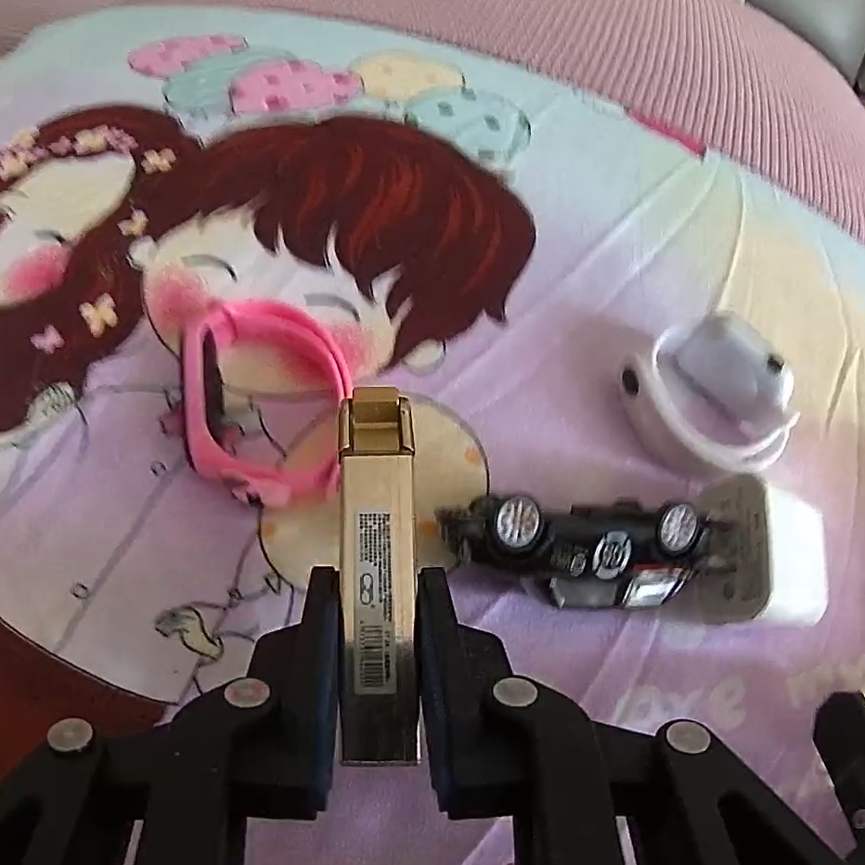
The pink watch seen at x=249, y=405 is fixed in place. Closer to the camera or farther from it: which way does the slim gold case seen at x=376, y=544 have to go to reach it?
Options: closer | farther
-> farther
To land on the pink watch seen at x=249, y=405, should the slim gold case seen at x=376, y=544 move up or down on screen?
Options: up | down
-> up
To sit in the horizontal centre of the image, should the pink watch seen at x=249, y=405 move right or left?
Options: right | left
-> right
